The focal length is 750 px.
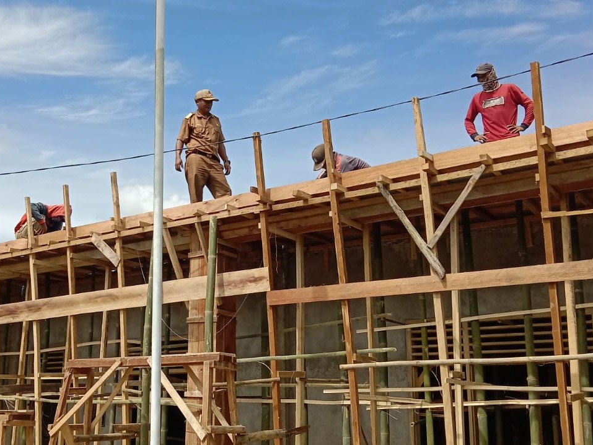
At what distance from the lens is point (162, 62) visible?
838cm

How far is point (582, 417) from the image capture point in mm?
7847

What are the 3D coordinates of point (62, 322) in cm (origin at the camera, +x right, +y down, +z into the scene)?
(-459, 196, 1479)

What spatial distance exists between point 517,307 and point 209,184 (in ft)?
15.6

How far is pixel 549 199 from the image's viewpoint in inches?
316

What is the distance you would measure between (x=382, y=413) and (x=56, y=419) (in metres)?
4.05

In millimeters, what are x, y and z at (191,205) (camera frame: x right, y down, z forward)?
(-1482, -241, 10676)

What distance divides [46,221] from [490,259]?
25.4 feet

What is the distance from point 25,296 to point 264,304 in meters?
5.72

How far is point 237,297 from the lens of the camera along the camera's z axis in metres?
12.4

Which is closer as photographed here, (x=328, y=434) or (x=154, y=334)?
(x=154, y=334)

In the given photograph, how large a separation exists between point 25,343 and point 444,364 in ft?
25.0

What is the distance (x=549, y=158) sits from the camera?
8.04 meters

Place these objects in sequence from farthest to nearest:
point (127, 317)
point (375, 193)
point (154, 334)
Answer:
point (127, 317)
point (375, 193)
point (154, 334)

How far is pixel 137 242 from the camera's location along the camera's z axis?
11.7m

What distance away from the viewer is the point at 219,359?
24.8 ft

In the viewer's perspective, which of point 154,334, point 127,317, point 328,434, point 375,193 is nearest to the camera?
point 154,334

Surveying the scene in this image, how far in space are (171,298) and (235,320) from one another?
1.04 metres

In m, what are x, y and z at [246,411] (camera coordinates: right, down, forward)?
(-0.78, 2.98, 11.90)

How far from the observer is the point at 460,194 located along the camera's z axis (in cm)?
892

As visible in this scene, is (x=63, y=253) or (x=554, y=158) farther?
(x=63, y=253)

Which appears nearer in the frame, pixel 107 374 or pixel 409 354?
pixel 107 374

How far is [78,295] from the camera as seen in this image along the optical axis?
11.5m
